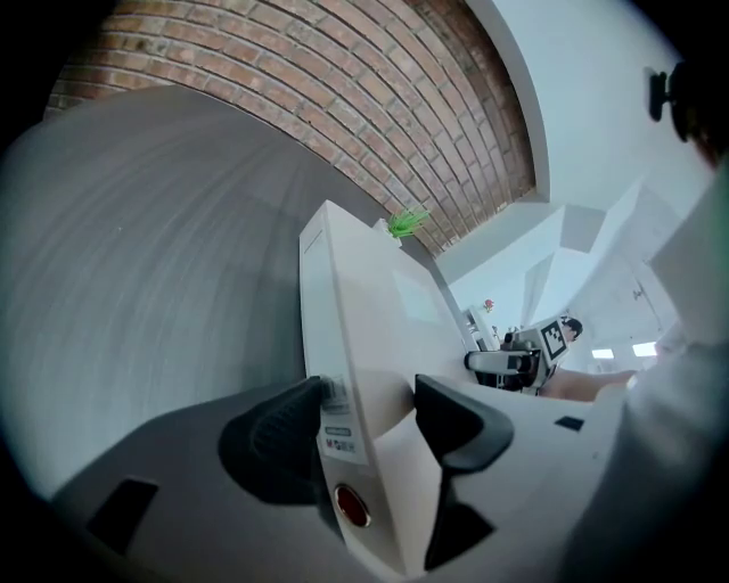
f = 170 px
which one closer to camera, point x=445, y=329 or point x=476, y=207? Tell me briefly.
Looks like point x=445, y=329.

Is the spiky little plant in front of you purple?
No, the spiky little plant is green.

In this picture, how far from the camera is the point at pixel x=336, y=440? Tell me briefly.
About 2.9in.

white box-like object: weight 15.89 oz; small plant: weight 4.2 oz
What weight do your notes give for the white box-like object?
15.89 oz

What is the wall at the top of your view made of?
Reddish-brown bricks

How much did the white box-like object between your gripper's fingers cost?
I can't tell its price from the photo.

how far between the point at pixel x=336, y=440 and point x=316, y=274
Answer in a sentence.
It comes to 4.0in.

